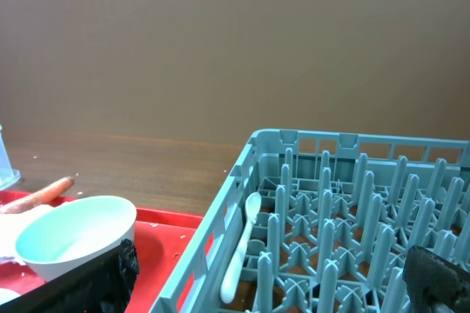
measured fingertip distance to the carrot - 44.7 cm.
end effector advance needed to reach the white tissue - 20.4 cm.
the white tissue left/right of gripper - Left.
